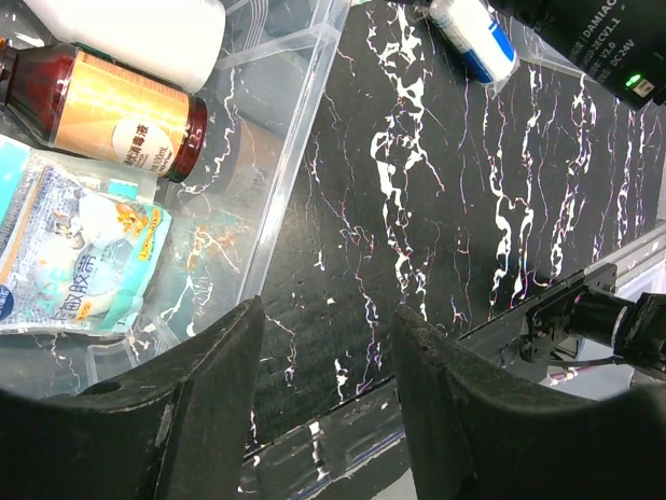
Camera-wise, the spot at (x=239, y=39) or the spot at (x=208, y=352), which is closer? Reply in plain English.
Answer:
The spot at (x=208, y=352) is nearer the lens.
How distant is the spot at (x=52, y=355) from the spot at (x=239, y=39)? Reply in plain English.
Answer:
Straight line: 7.6 inches.
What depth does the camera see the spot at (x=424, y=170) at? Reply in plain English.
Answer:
It's 13.8 inches away.
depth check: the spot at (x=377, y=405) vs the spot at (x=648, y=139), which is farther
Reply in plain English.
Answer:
Farther: the spot at (x=648, y=139)
